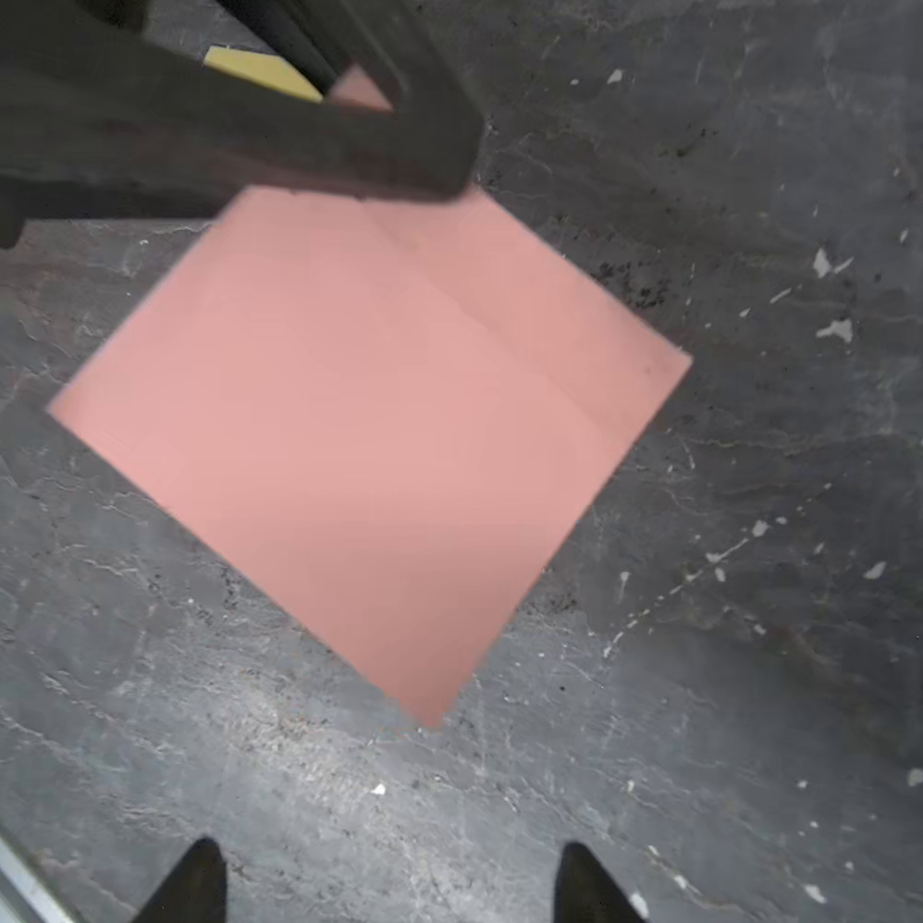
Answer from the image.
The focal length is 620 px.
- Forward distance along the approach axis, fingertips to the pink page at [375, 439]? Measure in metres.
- About 0.03 metres
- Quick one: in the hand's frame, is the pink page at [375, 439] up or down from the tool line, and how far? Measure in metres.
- 0.05 metres up
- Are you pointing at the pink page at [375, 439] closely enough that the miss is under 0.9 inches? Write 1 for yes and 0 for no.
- 0
